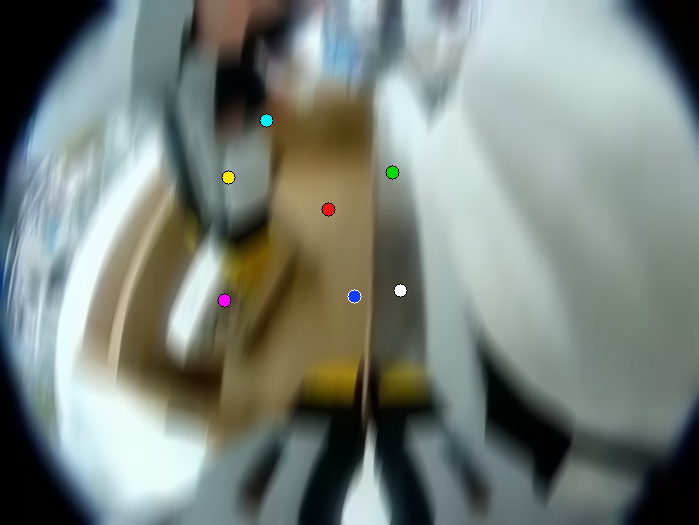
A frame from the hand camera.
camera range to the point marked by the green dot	10 inches
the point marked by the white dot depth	7 inches
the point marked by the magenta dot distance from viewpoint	5 inches
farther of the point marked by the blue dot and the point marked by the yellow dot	the point marked by the blue dot
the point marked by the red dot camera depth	9 inches
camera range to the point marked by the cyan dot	8 inches
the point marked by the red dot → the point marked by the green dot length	3 inches
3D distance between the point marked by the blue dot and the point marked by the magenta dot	4 inches
